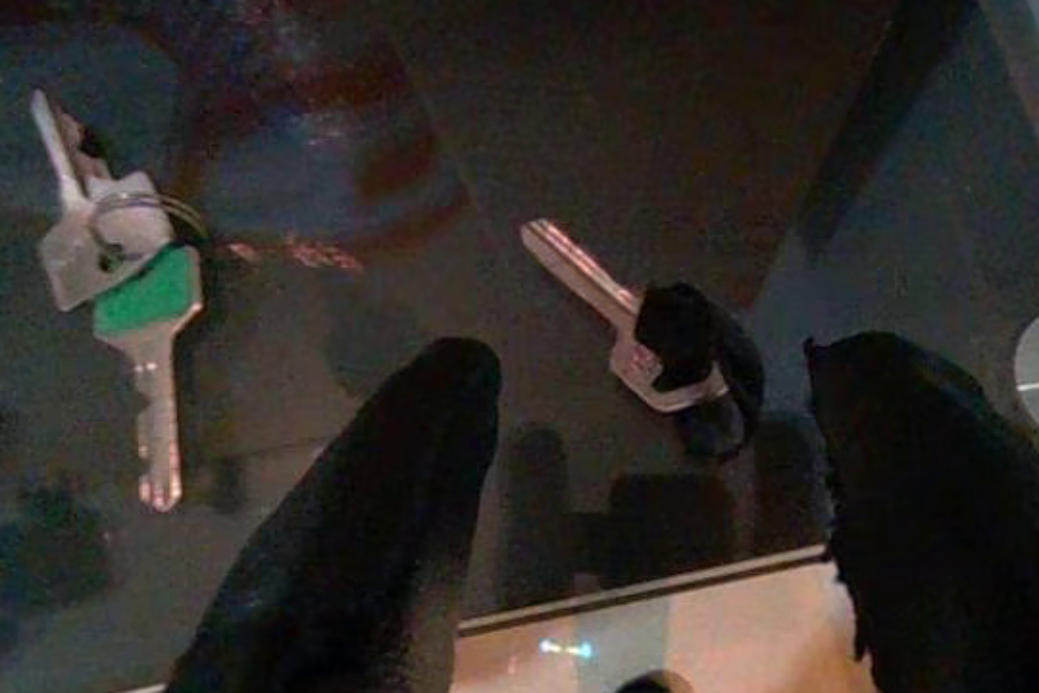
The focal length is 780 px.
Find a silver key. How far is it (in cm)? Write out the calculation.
Position in the image: (551, 245)
Endpoints: (522, 237), (700, 402)
Size in pixels = sqrt((700 - 522)**2 + (402 - 237)**2) = 243 px
Real size ~ 4.9 cm
Distance = focal length * real size / size in pixels = 780 * 4.9 / 243 = 15.7 cm
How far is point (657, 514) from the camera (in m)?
0.143
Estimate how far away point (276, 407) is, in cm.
15.2
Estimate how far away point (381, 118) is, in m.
0.173
